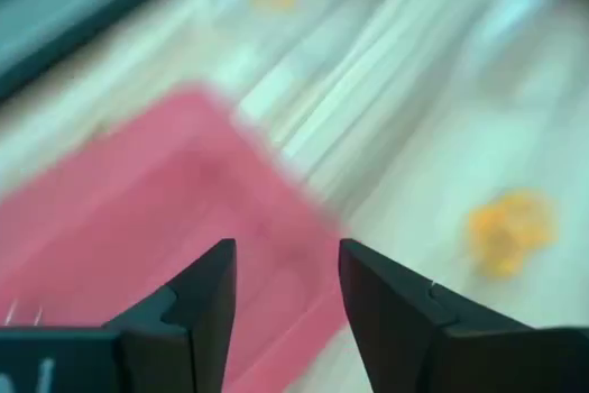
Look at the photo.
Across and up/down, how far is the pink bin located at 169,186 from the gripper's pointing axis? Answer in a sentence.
It's 7.7cm to the left and 3.5cm down in the gripper's frame.
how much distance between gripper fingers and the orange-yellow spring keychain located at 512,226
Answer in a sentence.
The distance from the fingertips to the orange-yellow spring keychain located at 512,226 is 30.0cm.
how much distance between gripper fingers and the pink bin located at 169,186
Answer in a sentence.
The distance from the fingertips to the pink bin located at 169,186 is 18.7cm.
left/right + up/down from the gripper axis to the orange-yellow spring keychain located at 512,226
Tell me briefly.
The gripper should go 21.5cm to the right and 8.0cm down.
